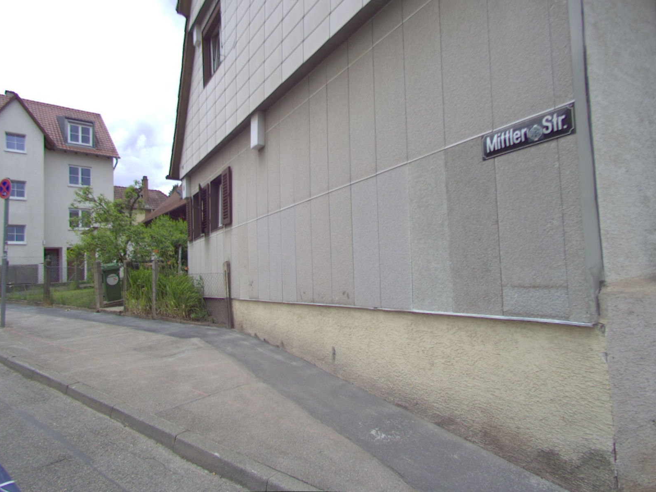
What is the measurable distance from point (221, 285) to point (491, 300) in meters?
5.96

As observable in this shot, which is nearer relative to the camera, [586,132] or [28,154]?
[586,132]

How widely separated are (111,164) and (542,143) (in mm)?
29956

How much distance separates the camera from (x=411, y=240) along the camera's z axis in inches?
140

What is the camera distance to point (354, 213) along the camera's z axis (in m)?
4.23

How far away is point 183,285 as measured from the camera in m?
9.29

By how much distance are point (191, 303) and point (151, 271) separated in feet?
3.87

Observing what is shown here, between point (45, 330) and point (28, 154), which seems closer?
point (45, 330)

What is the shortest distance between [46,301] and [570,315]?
12142 mm

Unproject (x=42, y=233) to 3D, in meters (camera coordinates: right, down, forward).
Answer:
(-17.15, -0.72, 23.27)

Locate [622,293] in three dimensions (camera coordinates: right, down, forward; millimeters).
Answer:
(1607, 254, 2383)

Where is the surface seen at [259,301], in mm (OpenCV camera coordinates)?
(-1061, 833, 6205)

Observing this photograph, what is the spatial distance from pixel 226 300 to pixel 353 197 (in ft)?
13.1

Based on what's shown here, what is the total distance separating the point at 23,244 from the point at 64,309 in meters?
21.6

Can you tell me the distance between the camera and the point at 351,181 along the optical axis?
14.0 ft

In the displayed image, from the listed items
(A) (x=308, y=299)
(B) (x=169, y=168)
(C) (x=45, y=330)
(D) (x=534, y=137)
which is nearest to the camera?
(D) (x=534, y=137)

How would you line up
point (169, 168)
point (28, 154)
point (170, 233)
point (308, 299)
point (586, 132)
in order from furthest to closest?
point (28, 154)
point (170, 233)
point (169, 168)
point (308, 299)
point (586, 132)

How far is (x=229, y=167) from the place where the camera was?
296 inches

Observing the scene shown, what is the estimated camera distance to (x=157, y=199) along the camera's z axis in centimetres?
4373

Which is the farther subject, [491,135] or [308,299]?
[308,299]

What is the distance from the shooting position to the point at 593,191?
2.43 meters

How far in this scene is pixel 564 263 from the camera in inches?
99.3

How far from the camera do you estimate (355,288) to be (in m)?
4.20
